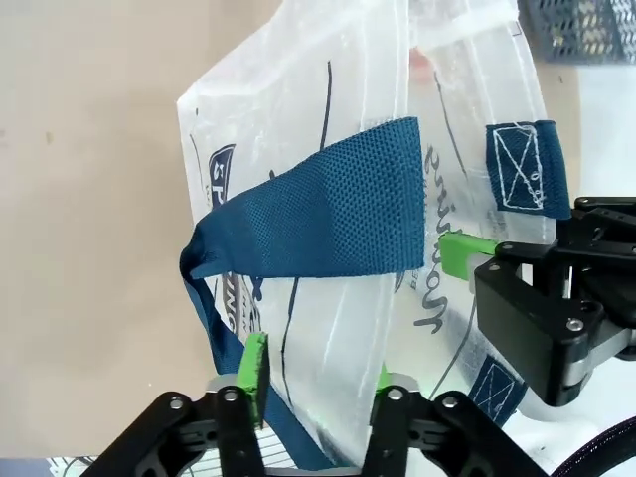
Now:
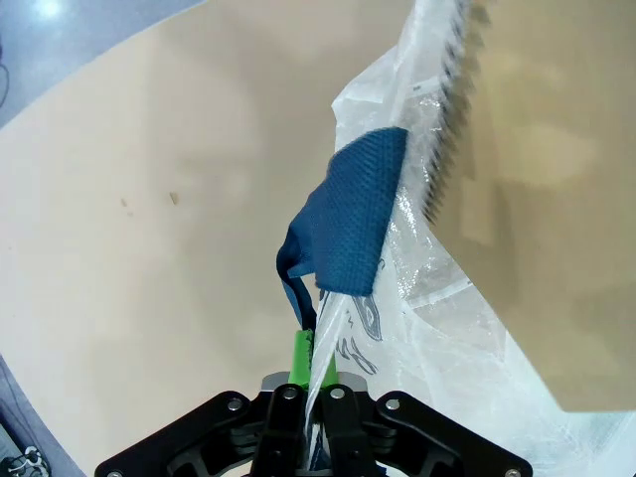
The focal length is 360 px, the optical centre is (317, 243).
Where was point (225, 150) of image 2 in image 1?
[107, 107]
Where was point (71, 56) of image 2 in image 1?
out of view
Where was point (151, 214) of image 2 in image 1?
[25, 155]
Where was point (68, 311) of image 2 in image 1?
out of view
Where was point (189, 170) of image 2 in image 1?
[69, 119]
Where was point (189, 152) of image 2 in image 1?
[74, 101]
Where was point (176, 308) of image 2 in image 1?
[29, 257]
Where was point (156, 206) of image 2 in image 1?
[31, 148]
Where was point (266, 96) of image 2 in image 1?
[163, 63]
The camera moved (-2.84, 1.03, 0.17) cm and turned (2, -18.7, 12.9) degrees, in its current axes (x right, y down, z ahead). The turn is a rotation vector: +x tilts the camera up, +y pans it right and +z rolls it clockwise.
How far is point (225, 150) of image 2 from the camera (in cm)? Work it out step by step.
Match in image 1: (107, 107)
Lens distortion: too large to triangulate
Estimated depth ≈ 34.5 cm
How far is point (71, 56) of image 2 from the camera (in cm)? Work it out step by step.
Match in image 1: out of view, so can't triangulate
Estimated depth ≈ 30.7 cm
